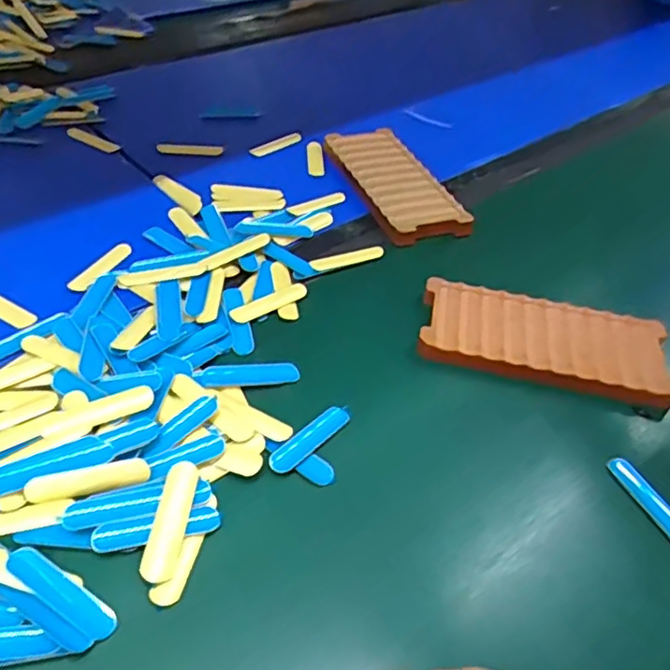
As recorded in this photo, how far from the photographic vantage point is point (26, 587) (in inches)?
11.34

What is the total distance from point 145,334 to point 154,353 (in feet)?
0.05

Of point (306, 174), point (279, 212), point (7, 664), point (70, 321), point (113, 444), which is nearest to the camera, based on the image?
point (7, 664)

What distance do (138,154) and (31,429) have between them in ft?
1.10

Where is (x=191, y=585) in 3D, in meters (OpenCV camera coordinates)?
(-0.071, 0.124, 0.306)

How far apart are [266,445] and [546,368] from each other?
0.20m

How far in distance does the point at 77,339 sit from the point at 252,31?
0.71m

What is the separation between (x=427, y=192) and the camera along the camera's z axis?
56.5 cm

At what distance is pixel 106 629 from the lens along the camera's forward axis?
28.4 centimetres

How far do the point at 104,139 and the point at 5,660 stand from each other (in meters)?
0.48

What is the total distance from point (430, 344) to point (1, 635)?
0.953 feet

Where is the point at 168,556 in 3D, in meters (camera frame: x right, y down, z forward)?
(-0.083, 0.111, 0.308)

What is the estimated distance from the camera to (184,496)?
0.33 m

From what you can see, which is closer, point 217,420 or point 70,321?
point 217,420

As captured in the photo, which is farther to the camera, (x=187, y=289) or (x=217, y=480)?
(x=187, y=289)

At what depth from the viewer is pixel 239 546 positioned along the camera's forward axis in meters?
0.33

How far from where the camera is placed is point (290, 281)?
0.47 meters

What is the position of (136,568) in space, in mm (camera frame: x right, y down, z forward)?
(-98, 115, 302)

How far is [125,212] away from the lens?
1.720ft

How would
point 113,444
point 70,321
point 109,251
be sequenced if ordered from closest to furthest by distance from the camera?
point 113,444 < point 70,321 < point 109,251

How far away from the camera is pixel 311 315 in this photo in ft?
1.49

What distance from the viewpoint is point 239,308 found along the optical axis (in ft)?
1.44
